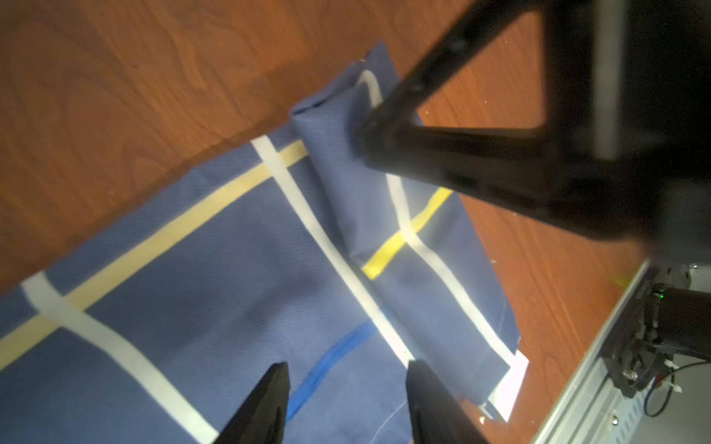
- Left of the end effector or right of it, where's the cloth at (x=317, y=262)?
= left
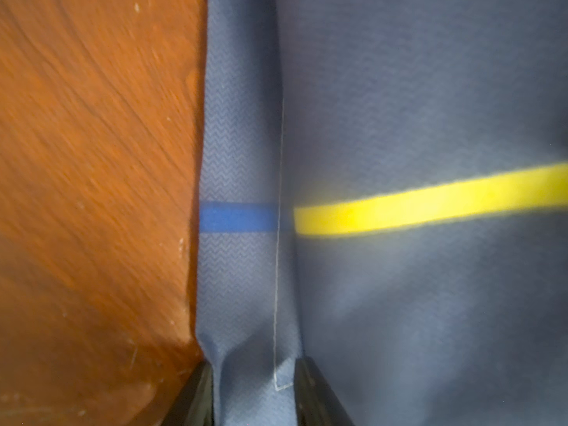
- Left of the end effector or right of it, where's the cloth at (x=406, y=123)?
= right
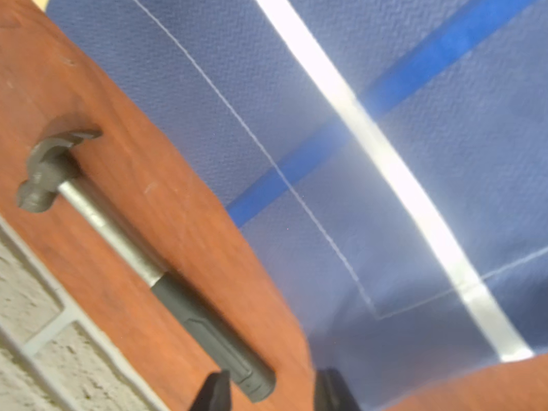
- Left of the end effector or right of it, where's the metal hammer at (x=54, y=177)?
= left
